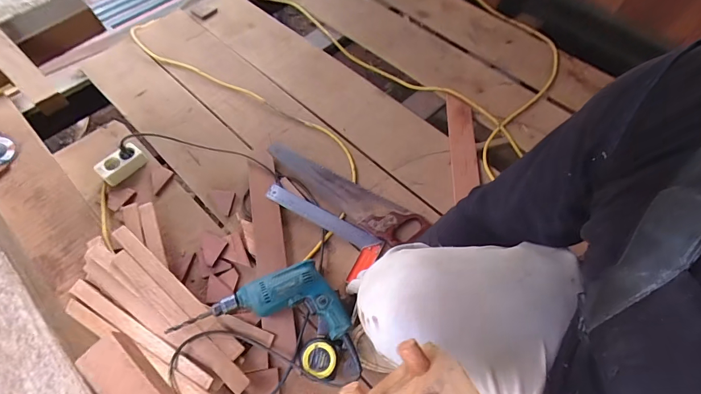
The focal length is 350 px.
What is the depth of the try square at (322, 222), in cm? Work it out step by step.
Edges: (272, 184), (358, 276)
Real span ≈ 28.9 cm
Span in pixels = √((358 - 272)² + (276 - 184)²) = 126 px
Distance = focal length · real span / span in pixels = 350 · 28.9 / 126 = 80.3 cm
